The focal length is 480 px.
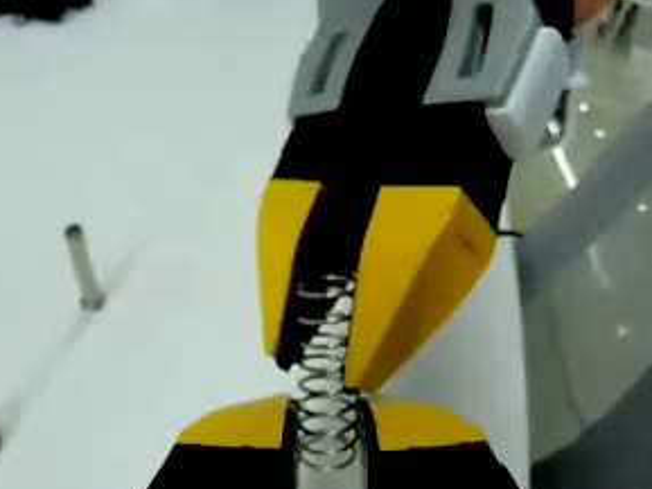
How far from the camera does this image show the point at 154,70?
1.794 feet

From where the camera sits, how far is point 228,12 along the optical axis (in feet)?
2.61

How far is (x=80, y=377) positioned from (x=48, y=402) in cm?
2.4

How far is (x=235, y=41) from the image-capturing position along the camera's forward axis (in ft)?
2.16

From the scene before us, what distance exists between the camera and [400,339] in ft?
0.34

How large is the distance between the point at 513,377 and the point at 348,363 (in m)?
0.20

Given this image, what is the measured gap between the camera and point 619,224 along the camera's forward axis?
29.0cm

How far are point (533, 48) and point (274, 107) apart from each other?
42.6 centimetres

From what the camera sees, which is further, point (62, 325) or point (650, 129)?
point (650, 129)

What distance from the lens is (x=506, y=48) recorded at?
101mm

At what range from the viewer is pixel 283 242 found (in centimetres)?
12.2

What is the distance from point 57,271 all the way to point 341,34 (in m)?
0.25

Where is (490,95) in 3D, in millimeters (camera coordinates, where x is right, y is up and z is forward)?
(37, 32, 99)

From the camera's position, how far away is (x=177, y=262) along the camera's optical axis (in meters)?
0.31

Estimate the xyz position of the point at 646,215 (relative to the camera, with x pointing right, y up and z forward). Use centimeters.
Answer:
(21.6, 1.2, 27.1)

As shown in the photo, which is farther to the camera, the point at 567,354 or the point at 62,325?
the point at 567,354

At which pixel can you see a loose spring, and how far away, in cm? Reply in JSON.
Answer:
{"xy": [321, 377], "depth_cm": 11.9}

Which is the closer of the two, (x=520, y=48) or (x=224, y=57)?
(x=520, y=48)
